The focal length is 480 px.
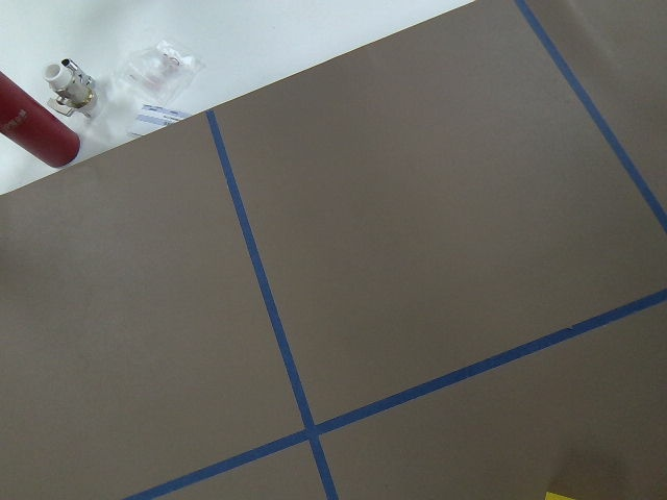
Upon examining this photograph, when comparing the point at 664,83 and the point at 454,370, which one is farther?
the point at 664,83

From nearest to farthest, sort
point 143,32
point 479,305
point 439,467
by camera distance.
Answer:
point 439,467 < point 479,305 < point 143,32

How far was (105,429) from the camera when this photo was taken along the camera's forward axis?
507mm

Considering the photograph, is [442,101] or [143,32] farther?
[143,32]

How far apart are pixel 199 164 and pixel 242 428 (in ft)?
1.01

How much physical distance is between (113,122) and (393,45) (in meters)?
0.41

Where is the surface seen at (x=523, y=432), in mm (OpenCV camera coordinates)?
(176, 167, 446)

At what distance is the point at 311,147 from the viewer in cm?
56.7

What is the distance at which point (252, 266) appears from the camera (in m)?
0.54

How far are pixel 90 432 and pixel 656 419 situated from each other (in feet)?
1.82

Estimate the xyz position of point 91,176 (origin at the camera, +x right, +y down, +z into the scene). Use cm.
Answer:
(-30.3, -9.5, 60.4)

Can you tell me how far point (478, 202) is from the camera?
51.7 cm

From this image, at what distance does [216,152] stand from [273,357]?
258 mm

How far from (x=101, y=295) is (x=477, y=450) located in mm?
434

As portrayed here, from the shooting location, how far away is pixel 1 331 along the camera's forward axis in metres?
0.56

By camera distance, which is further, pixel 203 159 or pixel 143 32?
pixel 143 32

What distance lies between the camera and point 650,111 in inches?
20.31

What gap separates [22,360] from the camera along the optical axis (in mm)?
545

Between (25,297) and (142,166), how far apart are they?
0.21 meters

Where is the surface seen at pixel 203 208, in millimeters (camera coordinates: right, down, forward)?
(-152, -51, 566)

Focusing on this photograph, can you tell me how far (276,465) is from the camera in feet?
1.55

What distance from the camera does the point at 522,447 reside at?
1.453 feet

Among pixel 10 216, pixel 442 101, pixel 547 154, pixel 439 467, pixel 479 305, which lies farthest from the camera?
pixel 10 216
